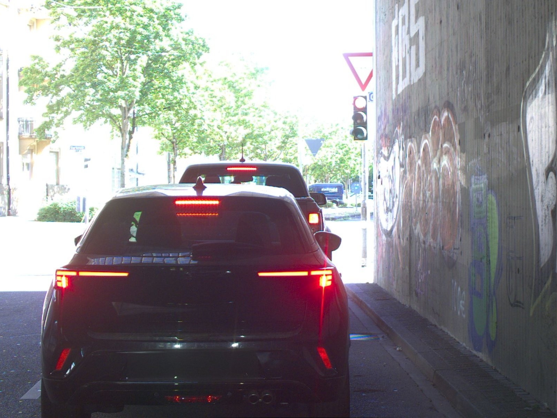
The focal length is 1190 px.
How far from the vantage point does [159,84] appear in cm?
6150

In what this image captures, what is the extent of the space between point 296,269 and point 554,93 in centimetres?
227

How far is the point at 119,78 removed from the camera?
57.2 meters

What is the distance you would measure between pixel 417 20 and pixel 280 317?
26.9ft

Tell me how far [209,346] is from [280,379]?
421mm

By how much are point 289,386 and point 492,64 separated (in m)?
4.05

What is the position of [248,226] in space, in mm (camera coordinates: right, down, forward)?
(-169, 99, 6673)

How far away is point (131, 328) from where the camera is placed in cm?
641

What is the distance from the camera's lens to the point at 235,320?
21.3ft

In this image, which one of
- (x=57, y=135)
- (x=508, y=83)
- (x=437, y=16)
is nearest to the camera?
(x=508, y=83)

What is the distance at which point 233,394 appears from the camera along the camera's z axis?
6.34 metres

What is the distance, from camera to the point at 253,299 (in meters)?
6.42

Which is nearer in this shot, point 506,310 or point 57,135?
point 506,310

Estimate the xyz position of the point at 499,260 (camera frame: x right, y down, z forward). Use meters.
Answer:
(1.73, 0.40, 9.32)

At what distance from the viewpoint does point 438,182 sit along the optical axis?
12521 mm

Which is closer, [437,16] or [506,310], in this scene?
[506,310]

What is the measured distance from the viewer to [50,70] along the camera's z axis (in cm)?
5831

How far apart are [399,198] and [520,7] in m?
7.73

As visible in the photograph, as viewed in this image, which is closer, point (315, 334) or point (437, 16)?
point (315, 334)

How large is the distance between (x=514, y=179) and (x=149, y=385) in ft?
11.8

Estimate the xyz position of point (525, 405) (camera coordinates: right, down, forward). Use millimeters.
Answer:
(1639, 1292, 7888)

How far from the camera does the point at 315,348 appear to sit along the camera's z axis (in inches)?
257

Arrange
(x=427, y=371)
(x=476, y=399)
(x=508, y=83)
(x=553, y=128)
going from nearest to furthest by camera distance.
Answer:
(x=553, y=128)
(x=476, y=399)
(x=508, y=83)
(x=427, y=371)
